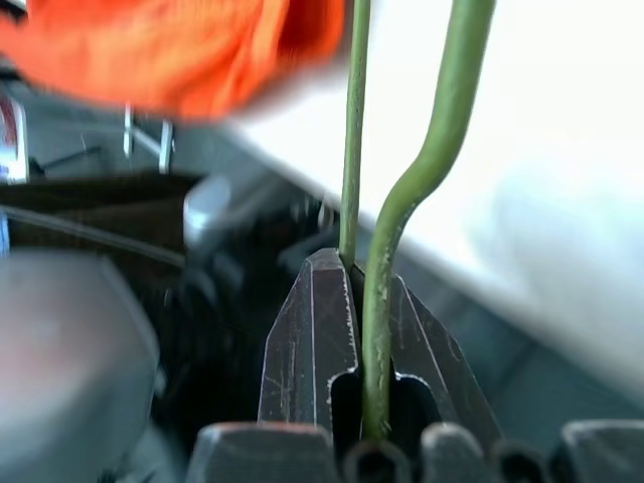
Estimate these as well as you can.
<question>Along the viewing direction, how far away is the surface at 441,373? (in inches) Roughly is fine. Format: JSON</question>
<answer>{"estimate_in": 2}</answer>
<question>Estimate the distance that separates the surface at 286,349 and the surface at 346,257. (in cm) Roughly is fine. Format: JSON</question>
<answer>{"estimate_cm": 3}</answer>
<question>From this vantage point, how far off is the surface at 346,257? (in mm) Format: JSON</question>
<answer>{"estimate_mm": 87}</answer>
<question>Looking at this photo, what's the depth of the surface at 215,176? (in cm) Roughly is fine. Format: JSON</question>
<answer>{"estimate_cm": 50}</answer>
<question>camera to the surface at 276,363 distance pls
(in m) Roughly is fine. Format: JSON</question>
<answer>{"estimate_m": 0.06}</answer>
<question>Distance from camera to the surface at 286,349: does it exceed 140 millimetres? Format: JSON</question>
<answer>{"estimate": false}</answer>
